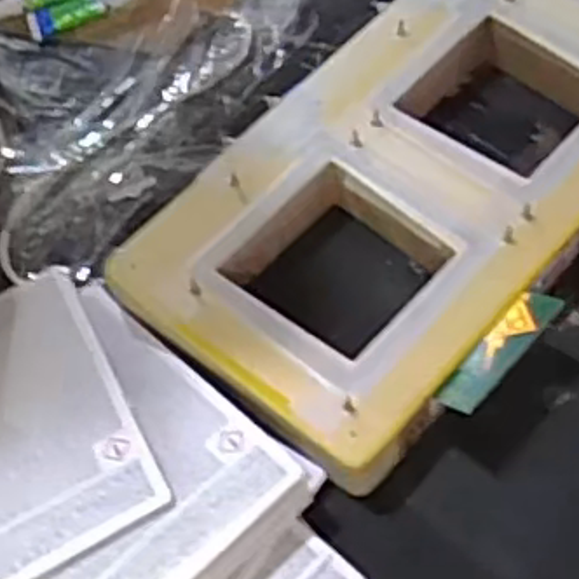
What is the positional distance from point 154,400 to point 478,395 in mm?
147

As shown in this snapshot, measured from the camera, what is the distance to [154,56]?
0.613 metres

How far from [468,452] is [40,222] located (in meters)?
0.266

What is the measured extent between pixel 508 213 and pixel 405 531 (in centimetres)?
16.2

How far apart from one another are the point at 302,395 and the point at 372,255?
0.368 ft

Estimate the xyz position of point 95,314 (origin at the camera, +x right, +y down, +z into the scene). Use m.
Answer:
(-0.099, 0.013, 0.511)

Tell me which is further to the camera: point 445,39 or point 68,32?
point 68,32

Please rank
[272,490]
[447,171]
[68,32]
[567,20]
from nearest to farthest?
[272,490] → [447,171] → [567,20] → [68,32]

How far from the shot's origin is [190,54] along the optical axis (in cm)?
61.8

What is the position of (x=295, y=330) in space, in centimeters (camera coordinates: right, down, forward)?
(0.3, 1.9, 46.6)

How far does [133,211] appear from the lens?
55.7cm

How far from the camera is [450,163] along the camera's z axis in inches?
20.00

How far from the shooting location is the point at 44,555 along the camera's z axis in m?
0.417

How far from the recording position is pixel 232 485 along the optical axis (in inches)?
16.72

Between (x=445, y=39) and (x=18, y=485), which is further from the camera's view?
(x=445, y=39)

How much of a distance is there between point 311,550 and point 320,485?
0.030m

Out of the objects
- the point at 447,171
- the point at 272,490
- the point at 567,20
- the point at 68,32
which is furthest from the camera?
the point at 68,32

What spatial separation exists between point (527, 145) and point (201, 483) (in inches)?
10.77

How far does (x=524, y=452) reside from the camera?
46.1cm

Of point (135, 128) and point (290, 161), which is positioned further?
point (135, 128)

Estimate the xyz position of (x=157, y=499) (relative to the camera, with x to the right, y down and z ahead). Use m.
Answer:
(-0.056, 0.090, 0.424)

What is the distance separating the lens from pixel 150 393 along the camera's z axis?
1.520 feet

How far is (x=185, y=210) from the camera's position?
1.667 ft
